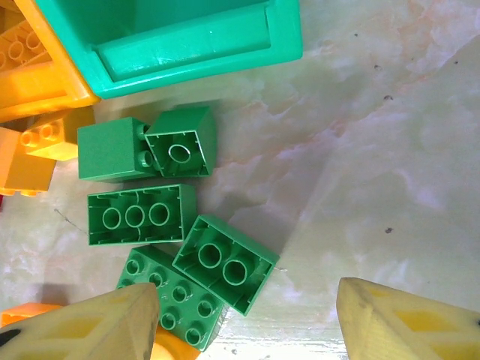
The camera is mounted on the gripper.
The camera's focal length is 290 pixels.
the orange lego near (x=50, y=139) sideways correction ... 12.1cm to the left.
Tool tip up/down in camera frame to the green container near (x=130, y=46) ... Up.
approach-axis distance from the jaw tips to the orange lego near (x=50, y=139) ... 10.5cm.
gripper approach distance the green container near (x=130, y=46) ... 9.8cm.
